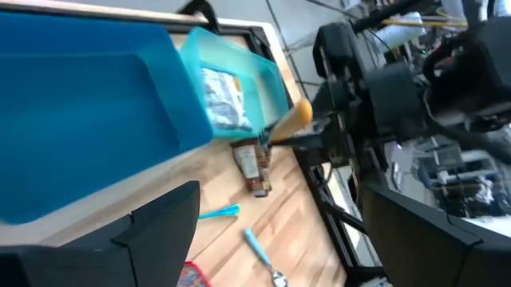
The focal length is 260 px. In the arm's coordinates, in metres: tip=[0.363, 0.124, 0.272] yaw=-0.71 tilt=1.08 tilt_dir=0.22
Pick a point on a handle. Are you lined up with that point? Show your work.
Handle: pixel (251, 237)
Going straight down, the gripper lands at: (74, 236)
Error right in the image ≈ 0.279 m
Error up in the image ≈ 0.019 m
Image right, in the arm's axes = (cos(yaw), sin(yaw)) = (cos(-0.71), sin(-0.71)) = (0.758, -0.652)
Image up, in the arm's axes = (-sin(yaw), cos(yaw)) = (0.652, 0.758)
Move = error right × image right + error up × image up = 0.279 × (0.758, -0.652) + 0.019 × (0.652, 0.758) = (0.224, -0.168) m
Target = tip + move = (0.363, 0.124) + (0.224, -0.168) = (0.587, -0.044) m
Length of the move = √(0.224² + (-0.168)²) = 0.280 m
Lined up (within 0.02 m)? 0.280 ≥ 0.02, so no
